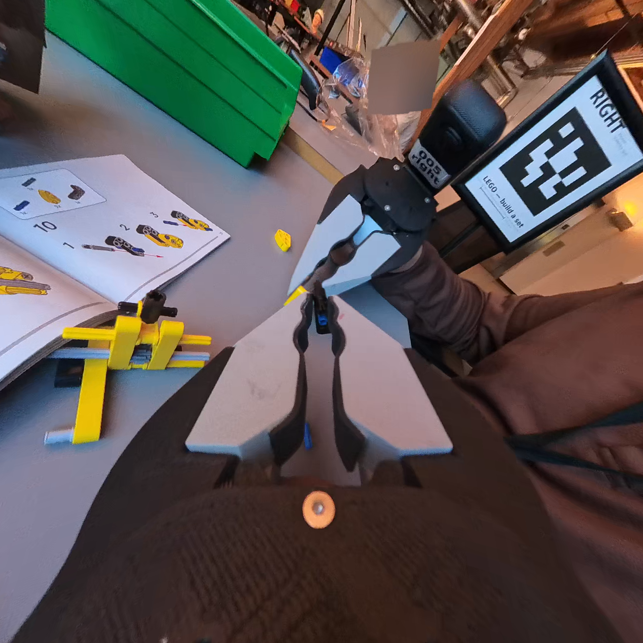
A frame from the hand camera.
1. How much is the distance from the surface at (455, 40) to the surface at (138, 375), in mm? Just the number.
7104
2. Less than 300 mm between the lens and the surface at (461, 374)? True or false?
false
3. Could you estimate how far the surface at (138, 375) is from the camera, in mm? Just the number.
136
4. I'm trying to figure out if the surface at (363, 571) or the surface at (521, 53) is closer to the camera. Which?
surface at (363, 571)
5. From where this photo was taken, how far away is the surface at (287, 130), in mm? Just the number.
477
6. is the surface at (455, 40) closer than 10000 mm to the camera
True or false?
true
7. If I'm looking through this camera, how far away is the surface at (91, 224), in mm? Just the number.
165
